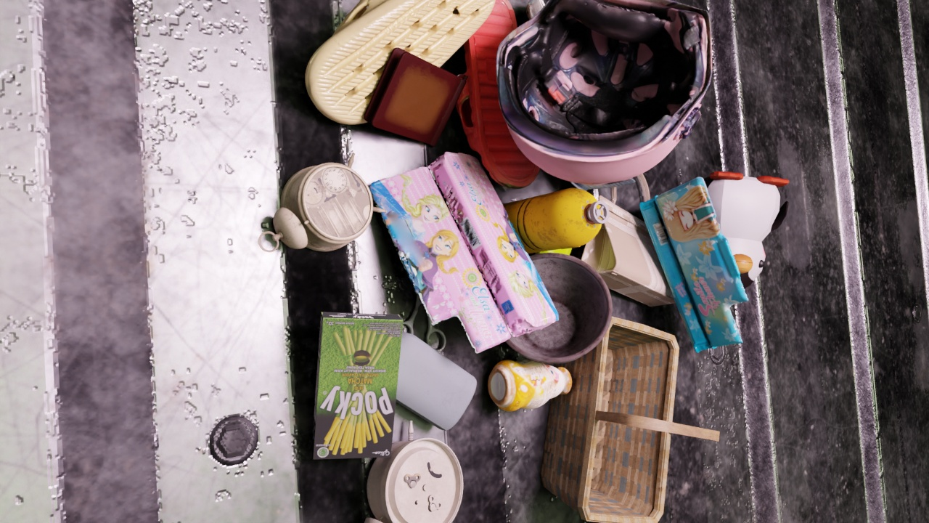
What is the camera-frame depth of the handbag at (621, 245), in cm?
96.8
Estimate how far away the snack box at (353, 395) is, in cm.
68.5
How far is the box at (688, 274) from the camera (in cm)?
92.7
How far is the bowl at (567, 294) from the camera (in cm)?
83.6
